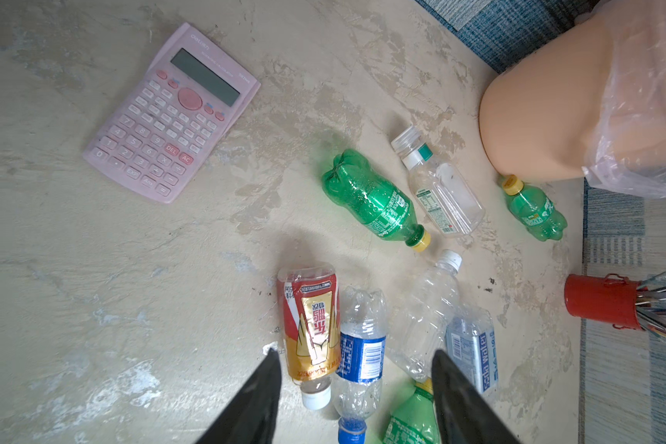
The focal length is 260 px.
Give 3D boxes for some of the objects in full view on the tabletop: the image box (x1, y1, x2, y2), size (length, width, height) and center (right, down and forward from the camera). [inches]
1. pink calculator: [83, 23, 260, 203]; [5.9, 3.2, 0.7]; [-5.8, -3.7, 10.3] in
2. green plastic bottle: [322, 149, 431, 252]; [6.2, 2.0, 2.5]; [2.1, -0.5, 12.6] in

